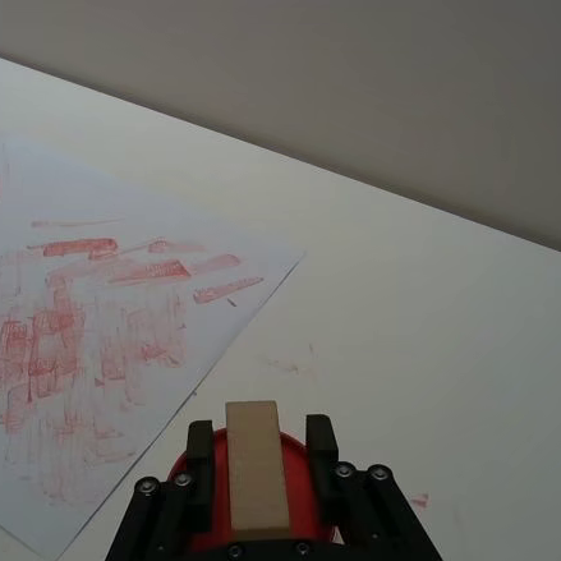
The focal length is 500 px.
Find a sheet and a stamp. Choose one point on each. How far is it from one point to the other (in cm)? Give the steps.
Sheet: pixel (69, 332), depth ~ 24.8 cm
Stamp: pixel (256, 468), depth ~ 14.4 cm
Offset across the image ~ 9.7 cm
Depth offset = 24.8 - 14.4 = 10.4 cm
Distance = sqrt(offset across the image**2 + depth offset**2) = sqrt(9.7**2 + 10.4**2) = 14.2 cm
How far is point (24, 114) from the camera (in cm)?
40.1
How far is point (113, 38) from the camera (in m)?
0.419
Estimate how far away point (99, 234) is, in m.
0.301
